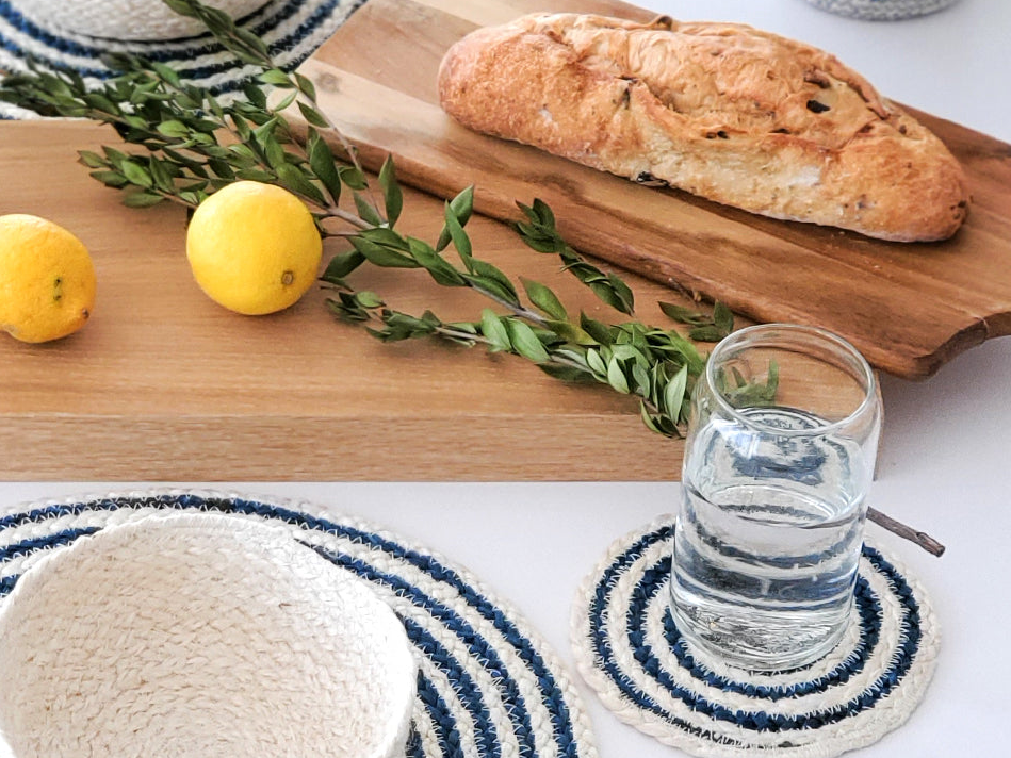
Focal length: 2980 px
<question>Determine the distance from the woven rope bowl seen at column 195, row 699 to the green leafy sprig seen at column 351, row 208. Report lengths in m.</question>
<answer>About 0.299 m</answer>
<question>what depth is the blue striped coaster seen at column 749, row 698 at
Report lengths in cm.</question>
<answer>About 119.6 cm</answer>
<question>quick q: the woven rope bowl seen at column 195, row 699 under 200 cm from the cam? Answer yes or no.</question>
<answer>Yes</answer>
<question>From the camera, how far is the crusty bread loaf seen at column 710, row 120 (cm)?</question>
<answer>About 136.4 cm</answer>
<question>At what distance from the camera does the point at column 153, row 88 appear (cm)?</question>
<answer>About 138.5 cm</answer>
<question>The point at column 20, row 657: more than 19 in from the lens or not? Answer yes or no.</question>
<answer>Yes</answer>
